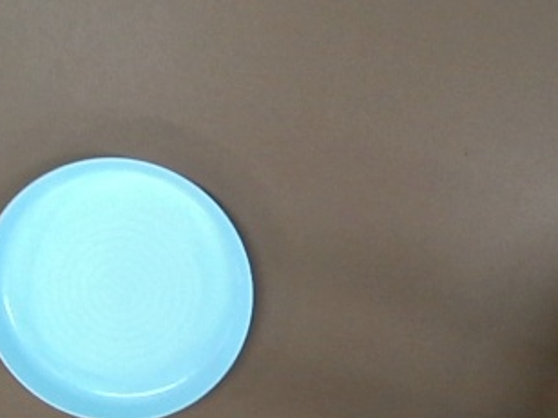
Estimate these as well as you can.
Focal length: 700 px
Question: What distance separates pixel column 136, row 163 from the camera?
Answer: Estimated at 46.8 cm.

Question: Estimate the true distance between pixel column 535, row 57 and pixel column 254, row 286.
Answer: Roughly 25.0 cm in a straight line.

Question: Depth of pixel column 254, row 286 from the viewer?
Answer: About 49.9 cm.

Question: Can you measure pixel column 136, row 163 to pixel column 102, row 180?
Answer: approx 3.0 cm

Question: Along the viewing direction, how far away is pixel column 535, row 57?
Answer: The camera is 49.5 cm from pixel column 535, row 57.

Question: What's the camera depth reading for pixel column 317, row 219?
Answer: 49.7 cm or so.

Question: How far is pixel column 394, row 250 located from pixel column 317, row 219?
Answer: Best guess: 5.9 cm.

